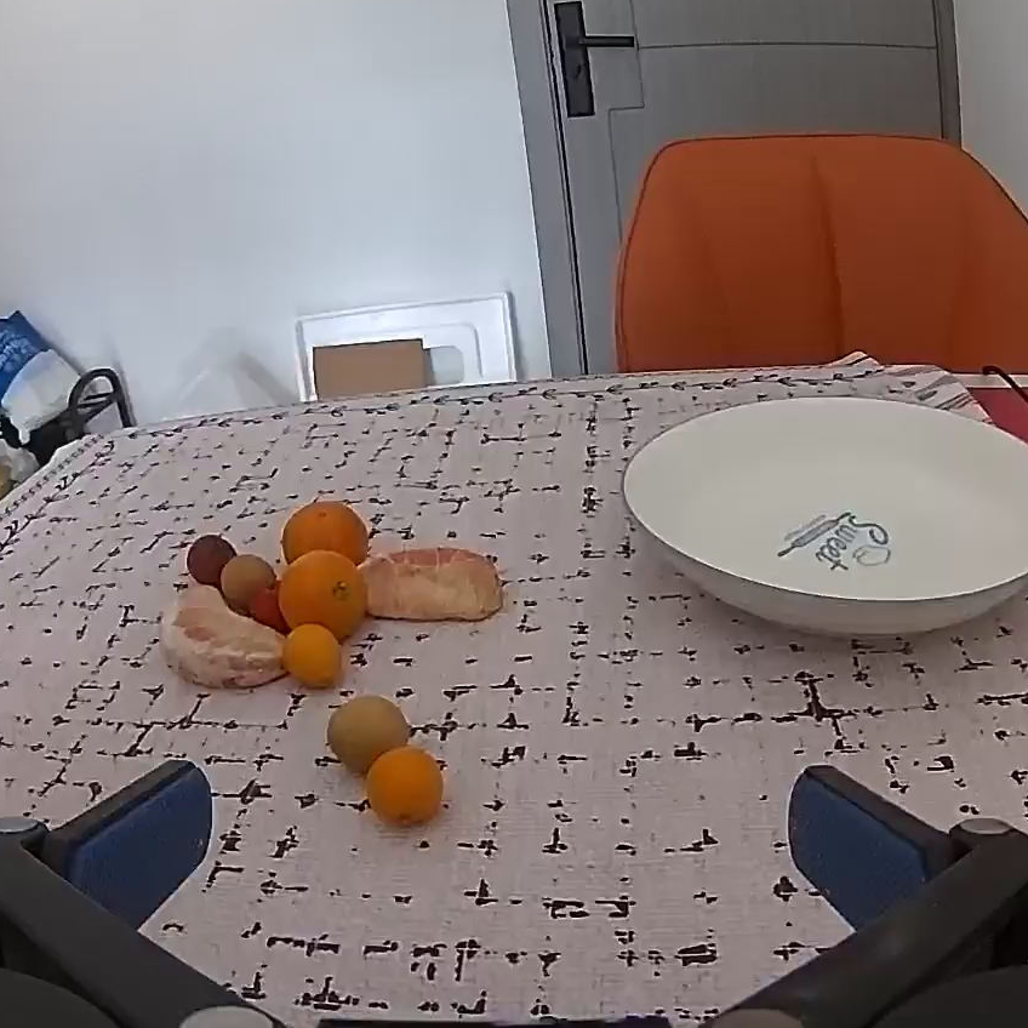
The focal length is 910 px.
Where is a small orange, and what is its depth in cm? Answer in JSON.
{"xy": [404, 787], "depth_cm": 27.7}
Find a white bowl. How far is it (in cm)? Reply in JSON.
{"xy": [852, 530], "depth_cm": 40.0}
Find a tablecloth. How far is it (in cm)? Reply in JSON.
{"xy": [652, 784], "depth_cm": 28.5}
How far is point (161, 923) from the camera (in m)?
0.252
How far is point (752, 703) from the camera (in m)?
0.312
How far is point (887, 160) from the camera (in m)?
0.820
